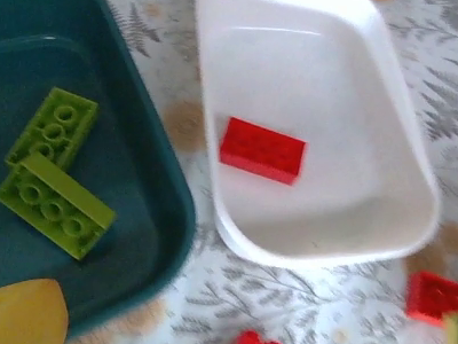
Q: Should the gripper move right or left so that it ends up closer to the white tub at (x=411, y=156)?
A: right
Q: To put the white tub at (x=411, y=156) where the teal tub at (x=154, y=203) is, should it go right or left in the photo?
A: left
